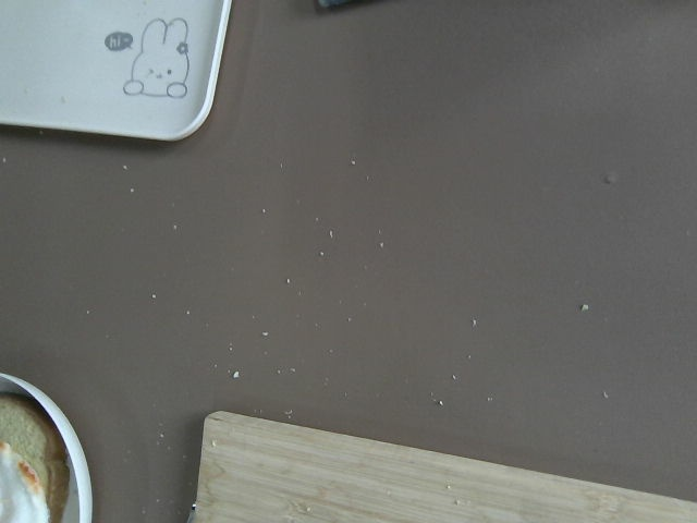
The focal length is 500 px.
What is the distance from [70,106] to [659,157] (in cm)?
41.5

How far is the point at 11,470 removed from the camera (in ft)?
1.152

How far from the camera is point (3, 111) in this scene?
0.418 meters

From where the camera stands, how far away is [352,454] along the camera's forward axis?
0.300m

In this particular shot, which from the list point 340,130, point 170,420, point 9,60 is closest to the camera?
point 340,130

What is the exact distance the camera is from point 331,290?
32.7cm

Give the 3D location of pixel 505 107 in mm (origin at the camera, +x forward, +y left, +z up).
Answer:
(301, -93, 91)

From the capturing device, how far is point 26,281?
1.322ft

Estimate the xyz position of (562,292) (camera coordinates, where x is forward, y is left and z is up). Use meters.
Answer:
(0.286, -0.121, -0.019)

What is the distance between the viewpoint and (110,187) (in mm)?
384

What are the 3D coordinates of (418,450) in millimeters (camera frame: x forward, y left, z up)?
(288, -39, -109)

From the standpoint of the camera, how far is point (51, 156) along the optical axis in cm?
40.3

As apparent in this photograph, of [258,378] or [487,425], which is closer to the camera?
[487,425]

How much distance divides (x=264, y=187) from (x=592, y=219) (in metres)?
0.207

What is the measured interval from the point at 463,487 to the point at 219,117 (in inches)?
11.34

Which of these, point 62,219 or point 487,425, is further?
point 62,219

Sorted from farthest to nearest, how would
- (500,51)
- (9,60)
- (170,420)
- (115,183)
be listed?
(9,60), (115,183), (170,420), (500,51)

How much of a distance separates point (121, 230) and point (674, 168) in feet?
1.198

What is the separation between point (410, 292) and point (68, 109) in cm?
30.8

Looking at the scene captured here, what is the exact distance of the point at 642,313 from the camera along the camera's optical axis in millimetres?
273

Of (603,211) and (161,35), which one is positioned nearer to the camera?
(603,211)

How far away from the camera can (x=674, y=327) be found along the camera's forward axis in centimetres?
26.8

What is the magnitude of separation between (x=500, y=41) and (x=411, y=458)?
25.3cm
